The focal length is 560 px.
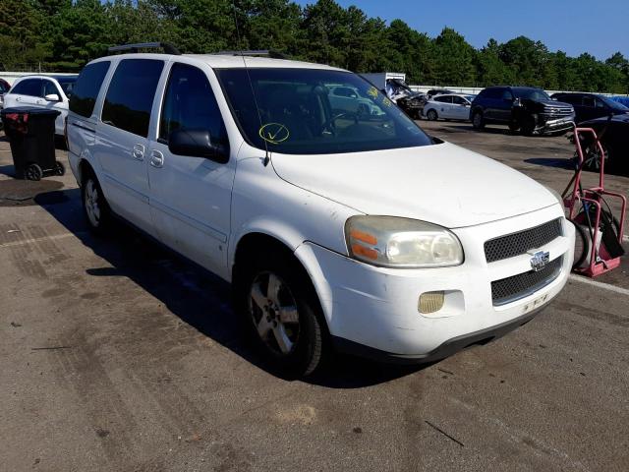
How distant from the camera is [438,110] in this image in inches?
1086

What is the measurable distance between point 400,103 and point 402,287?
2687 centimetres

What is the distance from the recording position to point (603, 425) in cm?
288

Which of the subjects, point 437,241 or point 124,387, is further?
point 124,387

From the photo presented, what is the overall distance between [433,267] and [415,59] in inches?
3233

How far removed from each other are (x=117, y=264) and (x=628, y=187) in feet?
28.9

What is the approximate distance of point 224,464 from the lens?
2555 millimetres

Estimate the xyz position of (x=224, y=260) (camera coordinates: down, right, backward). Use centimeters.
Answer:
(15, -57, -354)

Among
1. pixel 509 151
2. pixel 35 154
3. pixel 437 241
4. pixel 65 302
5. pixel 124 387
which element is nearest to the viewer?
pixel 437 241

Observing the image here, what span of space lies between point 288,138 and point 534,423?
2.10 metres

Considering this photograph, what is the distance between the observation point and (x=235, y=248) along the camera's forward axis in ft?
11.0

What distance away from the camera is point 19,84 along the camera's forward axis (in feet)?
45.2

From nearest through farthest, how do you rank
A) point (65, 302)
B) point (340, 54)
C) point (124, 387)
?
point (124, 387) → point (65, 302) → point (340, 54)

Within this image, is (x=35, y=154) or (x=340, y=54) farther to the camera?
(x=340, y=54)

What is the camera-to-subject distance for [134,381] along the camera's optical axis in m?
3.23

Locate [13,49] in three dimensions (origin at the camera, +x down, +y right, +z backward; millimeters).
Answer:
(-16288, -26345, -49281)

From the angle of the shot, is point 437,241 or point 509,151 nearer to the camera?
point 437,241

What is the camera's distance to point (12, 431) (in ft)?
9.08

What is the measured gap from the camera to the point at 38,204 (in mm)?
7637

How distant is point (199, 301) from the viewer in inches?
173

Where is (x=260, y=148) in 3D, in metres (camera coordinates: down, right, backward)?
(-0.51, -0.32, -3.32)

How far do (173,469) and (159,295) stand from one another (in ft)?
7.05

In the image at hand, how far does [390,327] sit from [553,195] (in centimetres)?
160
